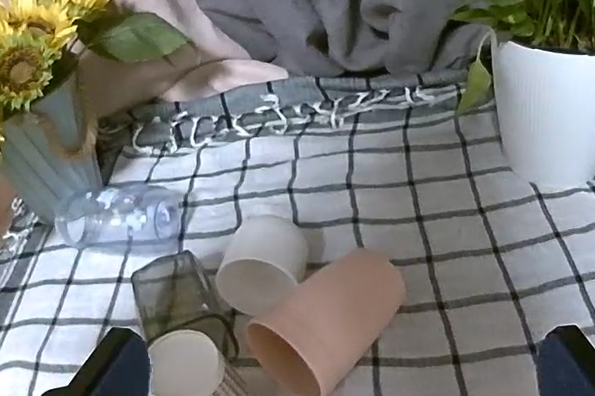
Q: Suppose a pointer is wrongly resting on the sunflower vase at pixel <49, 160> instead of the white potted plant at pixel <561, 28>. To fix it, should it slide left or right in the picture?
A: right
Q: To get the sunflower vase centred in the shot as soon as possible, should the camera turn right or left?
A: left
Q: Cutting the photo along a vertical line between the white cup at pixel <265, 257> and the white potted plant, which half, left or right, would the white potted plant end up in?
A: right
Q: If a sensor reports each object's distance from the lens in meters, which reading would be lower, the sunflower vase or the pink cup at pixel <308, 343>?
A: the pink cup
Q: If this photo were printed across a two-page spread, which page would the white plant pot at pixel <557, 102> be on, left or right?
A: right
